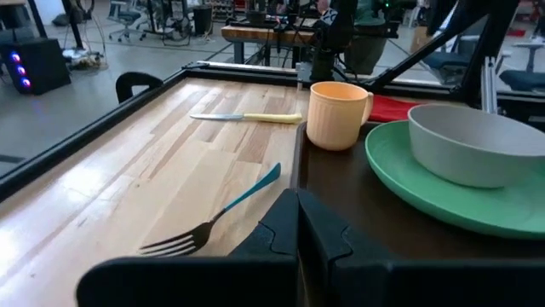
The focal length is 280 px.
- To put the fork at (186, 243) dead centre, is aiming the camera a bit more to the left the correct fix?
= yes
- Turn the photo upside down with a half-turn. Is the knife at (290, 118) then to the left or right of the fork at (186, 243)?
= left
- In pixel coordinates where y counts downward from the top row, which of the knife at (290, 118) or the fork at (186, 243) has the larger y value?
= the fork
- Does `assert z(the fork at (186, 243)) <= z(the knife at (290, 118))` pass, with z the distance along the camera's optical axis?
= yes
